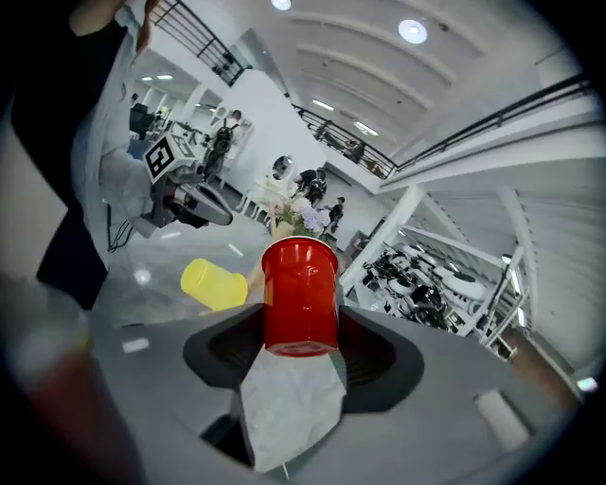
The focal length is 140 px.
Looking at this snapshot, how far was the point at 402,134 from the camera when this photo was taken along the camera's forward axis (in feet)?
15.870

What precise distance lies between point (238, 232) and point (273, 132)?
361.8 centimetres

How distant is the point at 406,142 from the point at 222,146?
625.3cm

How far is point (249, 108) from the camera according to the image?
9.645 feet

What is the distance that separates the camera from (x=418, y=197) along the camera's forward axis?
2.094 m

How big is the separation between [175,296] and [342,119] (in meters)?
9.084

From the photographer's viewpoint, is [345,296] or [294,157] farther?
[294,157]

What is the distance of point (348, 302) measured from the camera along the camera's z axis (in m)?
2.491

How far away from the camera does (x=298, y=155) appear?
3.243 metres

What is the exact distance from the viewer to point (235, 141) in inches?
124.60

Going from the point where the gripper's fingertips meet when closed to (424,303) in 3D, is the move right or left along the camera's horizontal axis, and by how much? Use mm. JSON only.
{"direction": "right", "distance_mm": 1052}

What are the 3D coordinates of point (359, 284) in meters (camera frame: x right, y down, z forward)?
(1.011, 0.875, 2.432)

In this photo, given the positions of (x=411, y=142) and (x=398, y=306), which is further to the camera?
(x=411, y=142)

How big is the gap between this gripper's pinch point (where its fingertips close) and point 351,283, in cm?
279.6

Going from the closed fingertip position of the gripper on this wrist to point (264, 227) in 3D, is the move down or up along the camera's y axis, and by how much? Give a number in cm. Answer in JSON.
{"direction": "up", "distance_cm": 11.9}

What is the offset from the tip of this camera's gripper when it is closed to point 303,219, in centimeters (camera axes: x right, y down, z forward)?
(0.6, -11.0, 36.8)

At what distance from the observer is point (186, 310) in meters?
0.282

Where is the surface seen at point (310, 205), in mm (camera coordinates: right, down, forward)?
(23, -113, 505)

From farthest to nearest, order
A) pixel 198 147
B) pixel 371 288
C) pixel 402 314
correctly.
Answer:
pixel 198 147, pixel 371 288, pixel 402 314

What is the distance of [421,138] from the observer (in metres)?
3.363

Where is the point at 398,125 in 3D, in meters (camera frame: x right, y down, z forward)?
(4.011, -4.713, 4.507)

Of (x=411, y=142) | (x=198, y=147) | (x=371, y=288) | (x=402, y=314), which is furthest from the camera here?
(x=411, y=142)

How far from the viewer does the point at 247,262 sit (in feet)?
1.987

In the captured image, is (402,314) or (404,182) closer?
(402,314)

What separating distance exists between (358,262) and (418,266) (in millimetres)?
1324

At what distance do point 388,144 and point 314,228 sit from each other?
8681 mm

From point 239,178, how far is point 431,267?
4403 mm
